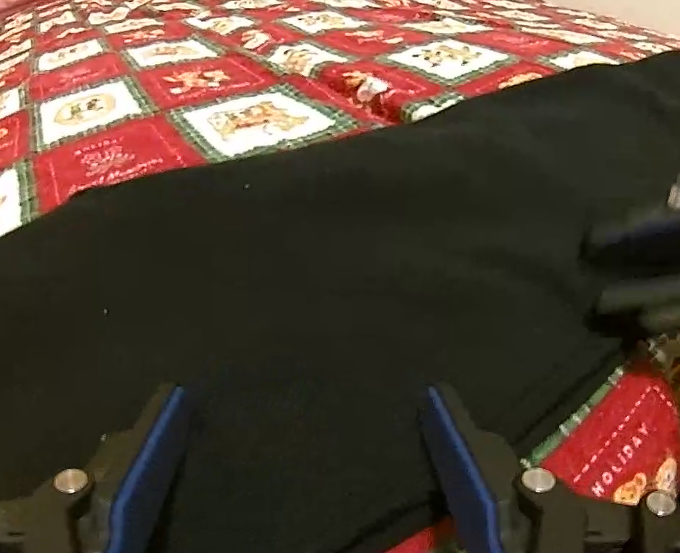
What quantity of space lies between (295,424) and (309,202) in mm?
88

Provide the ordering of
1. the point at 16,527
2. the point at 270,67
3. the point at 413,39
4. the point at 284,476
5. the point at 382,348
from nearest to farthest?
the point at 16,527
the point at 284,476
the point at 382,348
the point at 270,67
the point at 413,39

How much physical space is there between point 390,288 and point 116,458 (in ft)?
0.322

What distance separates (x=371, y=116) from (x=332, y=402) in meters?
0.216

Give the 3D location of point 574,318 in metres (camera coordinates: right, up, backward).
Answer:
(0.086, -0.015, -0.148)

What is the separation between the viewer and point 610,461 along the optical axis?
116 millimetres

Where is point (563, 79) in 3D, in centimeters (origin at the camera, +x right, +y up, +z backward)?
(14.6, 12.5, -24.3)

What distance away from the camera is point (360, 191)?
177 millimetres

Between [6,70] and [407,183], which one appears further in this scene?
[6,70]

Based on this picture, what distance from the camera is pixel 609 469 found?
0.115 metres

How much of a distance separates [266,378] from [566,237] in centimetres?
13.1

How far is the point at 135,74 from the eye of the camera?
0.325 m

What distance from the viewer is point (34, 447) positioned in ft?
0.317

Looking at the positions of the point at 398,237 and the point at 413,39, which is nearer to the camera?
the point at 398,237

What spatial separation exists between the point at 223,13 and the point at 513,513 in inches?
24.26

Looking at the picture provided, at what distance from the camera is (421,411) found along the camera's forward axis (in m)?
0.119

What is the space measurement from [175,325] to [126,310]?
19mm

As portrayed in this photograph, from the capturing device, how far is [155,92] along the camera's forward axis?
0.980 feet

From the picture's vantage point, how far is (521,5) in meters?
0.677

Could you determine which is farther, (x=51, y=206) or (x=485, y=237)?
(x=51, y=206)

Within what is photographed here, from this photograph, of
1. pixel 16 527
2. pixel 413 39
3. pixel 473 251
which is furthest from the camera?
pixel 413 39

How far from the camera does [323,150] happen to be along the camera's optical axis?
0.623ft

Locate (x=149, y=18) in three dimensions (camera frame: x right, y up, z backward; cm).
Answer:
(-26.6, 37.3, -52.6)
